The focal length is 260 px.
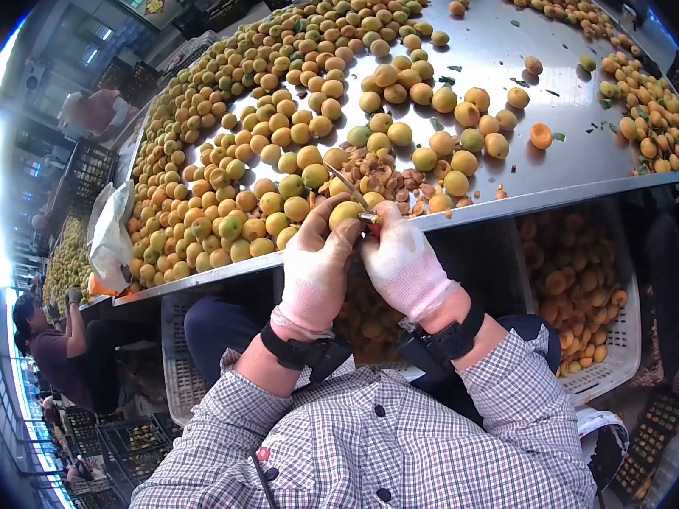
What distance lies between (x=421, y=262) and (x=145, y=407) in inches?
72.74

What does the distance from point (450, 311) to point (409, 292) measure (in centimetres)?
4.7

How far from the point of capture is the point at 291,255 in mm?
271

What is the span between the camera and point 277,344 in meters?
0.269

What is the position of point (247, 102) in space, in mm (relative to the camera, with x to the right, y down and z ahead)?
(-294, -489, 698)

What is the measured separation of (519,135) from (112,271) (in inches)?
44.21

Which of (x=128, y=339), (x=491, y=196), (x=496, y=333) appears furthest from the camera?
(x=128, y=339)

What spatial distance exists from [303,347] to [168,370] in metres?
0.802

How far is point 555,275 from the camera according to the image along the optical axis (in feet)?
1.483

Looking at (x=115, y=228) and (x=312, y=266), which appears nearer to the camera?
(x=312, y=266)

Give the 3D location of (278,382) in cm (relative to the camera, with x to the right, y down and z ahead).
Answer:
(-7.2, 15.0, 27.4)

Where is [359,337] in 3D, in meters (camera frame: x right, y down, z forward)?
(0.052, 0.221, 0.670)

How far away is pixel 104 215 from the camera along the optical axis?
54.1 centimetres

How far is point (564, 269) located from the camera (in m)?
0.435

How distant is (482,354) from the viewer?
0.222 meters

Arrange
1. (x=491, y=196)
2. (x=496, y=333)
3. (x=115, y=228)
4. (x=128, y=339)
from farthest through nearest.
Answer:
(x=128, y=339) → (x=115, y=228) → (x=491, y=196) → (x=496, y=333)

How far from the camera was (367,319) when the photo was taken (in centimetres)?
66.2

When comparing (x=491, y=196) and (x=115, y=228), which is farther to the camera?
(x=115, y=228)

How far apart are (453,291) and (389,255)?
77 millimetres

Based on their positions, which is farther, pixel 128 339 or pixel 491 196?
pixel 128 339

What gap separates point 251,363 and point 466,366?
0.235 metres

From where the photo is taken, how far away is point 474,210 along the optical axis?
0.337 m

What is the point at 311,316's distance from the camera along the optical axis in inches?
10.33
